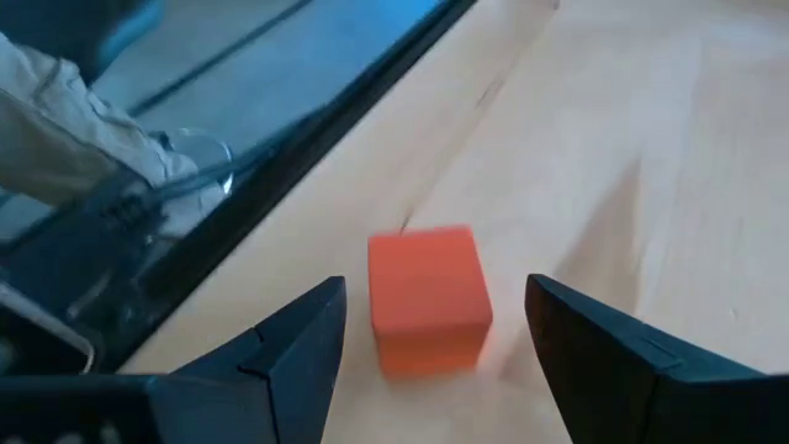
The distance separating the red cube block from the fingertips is 1.4 centimetres.
